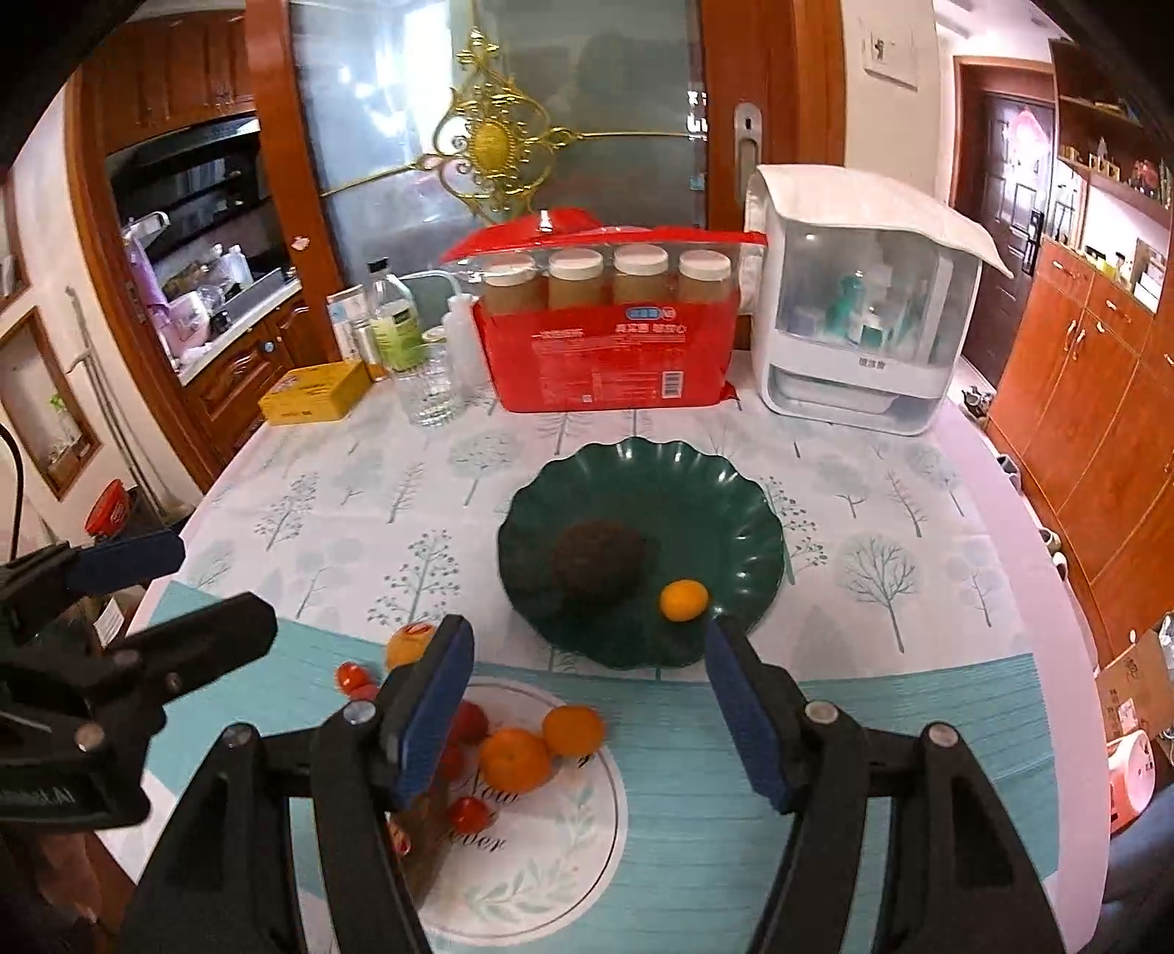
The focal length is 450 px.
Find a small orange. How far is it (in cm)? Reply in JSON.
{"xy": [684, 599], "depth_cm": 32.2}
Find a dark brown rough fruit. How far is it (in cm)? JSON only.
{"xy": [599, 561], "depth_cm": 35.4}
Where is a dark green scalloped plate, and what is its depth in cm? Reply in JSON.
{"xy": [660, 470], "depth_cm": 44.1}
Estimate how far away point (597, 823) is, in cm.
24.0
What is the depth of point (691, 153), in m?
0.462
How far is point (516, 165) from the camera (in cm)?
49.4
